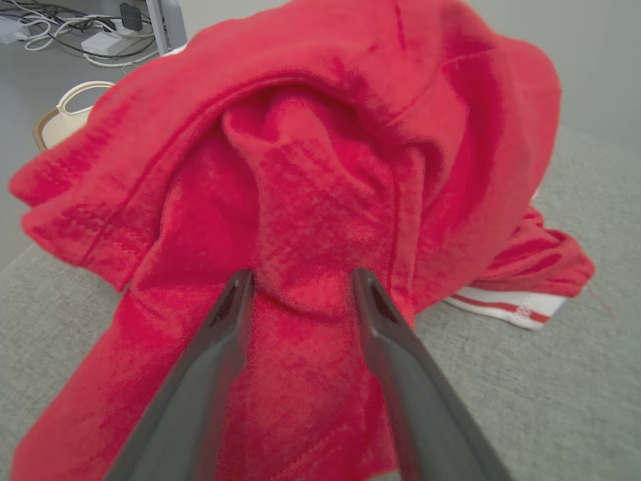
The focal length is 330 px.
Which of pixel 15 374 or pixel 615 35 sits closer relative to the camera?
pixel 15 374

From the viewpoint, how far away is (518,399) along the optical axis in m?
0.120

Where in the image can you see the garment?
(312,133)

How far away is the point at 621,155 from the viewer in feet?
0.815

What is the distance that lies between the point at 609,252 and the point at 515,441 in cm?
12.1

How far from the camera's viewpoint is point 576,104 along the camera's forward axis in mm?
516

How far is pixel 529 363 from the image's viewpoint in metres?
0.129

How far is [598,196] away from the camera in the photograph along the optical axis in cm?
20.4

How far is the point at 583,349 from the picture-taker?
134 mm

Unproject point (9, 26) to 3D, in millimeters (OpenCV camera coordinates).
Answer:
(-1056, -730, 1056)

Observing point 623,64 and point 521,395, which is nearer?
point 521,395

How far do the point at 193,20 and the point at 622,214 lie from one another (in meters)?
0.786

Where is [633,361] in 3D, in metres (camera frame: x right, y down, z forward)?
(0.131, 0.050, 0.133)

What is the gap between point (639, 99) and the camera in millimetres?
477

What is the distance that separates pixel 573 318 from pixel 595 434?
0.157 feet

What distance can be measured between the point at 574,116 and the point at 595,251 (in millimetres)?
488

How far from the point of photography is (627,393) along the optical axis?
12.4 centimetres

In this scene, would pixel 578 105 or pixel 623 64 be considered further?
pixel 578 105
